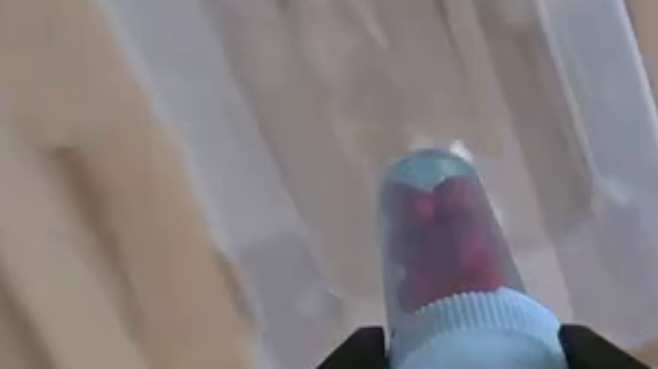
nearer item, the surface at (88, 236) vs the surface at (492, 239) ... The surface at (492, 239)
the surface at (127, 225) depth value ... 297 millimetres
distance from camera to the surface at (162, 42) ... 276 millimetres
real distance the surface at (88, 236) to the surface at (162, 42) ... 86 millimetres
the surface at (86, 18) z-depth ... 278 millimetres
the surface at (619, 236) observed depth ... 269 millimetres
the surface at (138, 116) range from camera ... 285 millimetres
